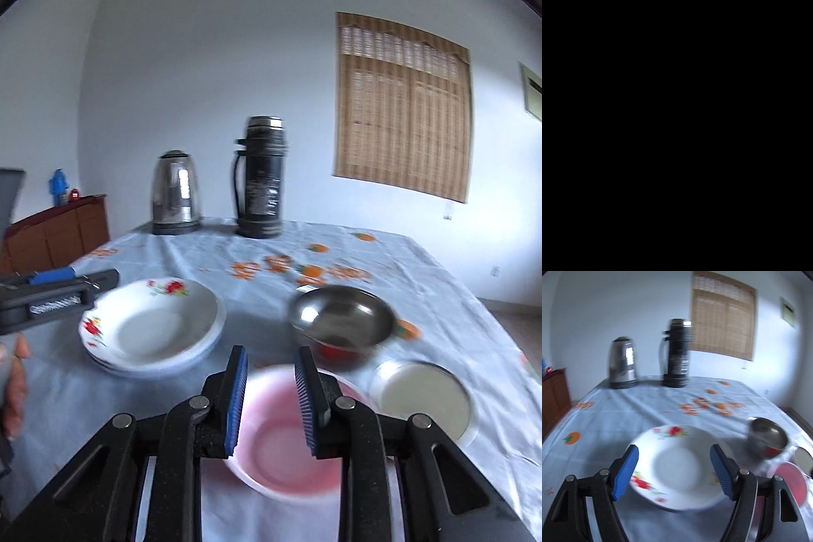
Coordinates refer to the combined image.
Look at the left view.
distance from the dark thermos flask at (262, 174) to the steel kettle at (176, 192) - 0.252 meters.
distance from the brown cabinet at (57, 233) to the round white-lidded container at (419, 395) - 2.424 meters.
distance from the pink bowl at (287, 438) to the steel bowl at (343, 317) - 0.158 meters.
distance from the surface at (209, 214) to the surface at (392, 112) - 1.690 meters.
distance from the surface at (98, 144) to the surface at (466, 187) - 3.386 meters.
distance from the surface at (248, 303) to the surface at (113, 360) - 0.218 meters.
